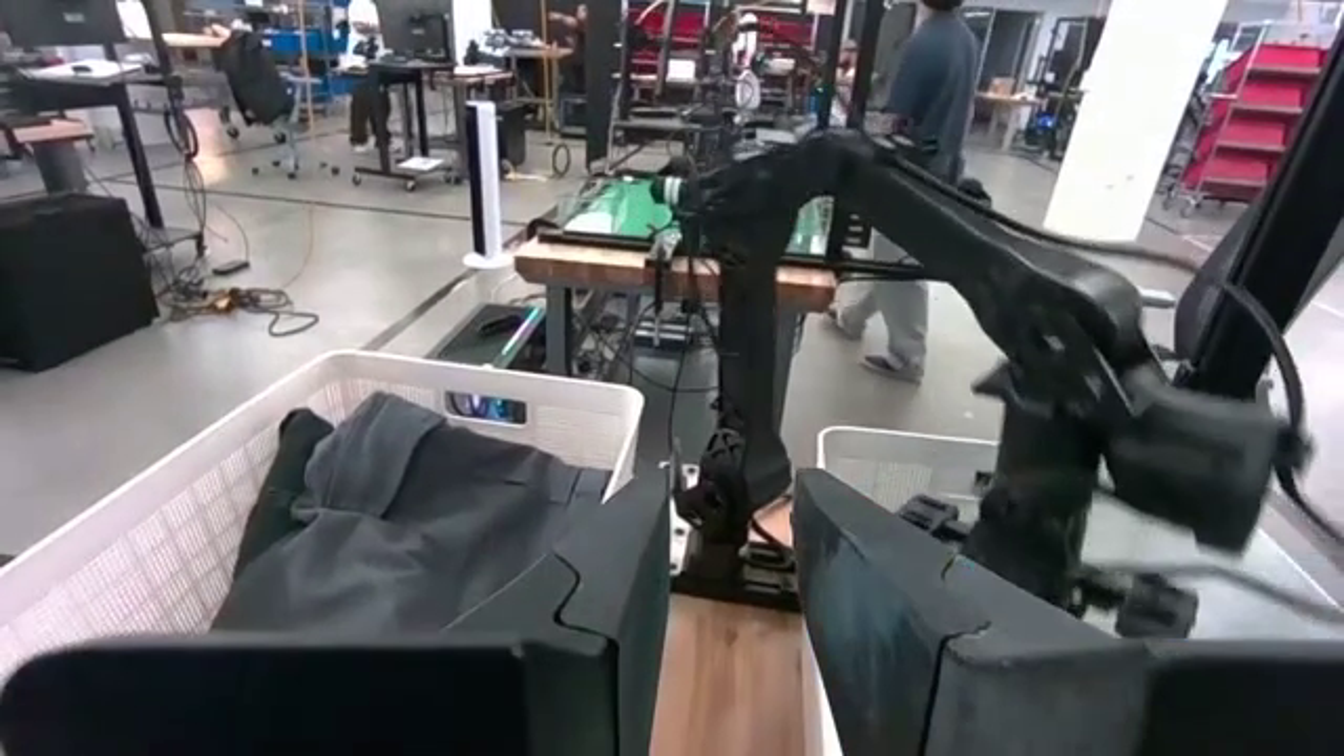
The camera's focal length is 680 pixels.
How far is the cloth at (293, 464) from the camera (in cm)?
51.1
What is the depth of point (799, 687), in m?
0.589
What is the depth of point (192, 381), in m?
2.773
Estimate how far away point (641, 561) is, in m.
0.072
